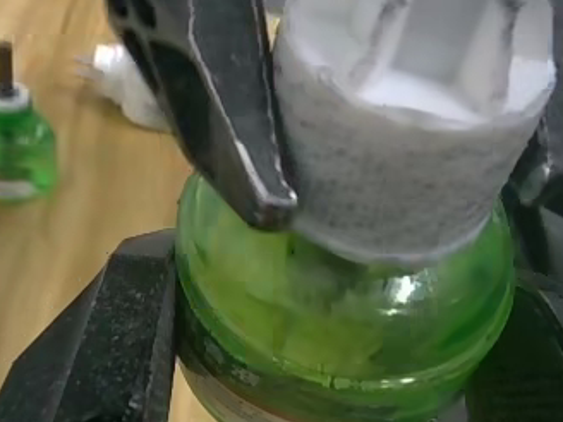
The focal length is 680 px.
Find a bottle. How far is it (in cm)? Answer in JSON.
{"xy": [325, 355], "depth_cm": 6.9}
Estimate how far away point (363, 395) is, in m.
0.071
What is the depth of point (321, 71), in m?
0.057
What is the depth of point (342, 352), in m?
0.069
